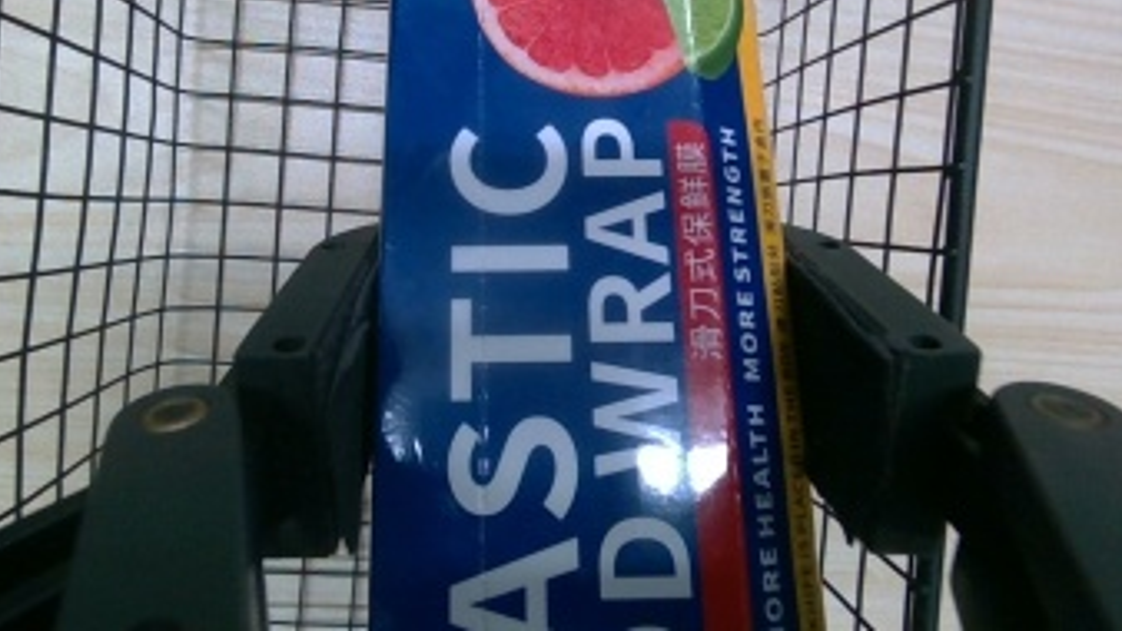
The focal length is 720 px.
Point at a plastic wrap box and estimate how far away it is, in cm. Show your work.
Location: (572, 247)
Opposite edges: (383, 232), (778, 232)
Size in pixels = 778 - 383 = 395 px
Actual size: about 4.3 cm
Distance from the camera = focal length * actual size / size in pixels = 720 * 4.3 / 395 = 7.8 cm
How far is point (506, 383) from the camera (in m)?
0.073
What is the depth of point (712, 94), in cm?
8.1
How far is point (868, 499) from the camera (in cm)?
7.1
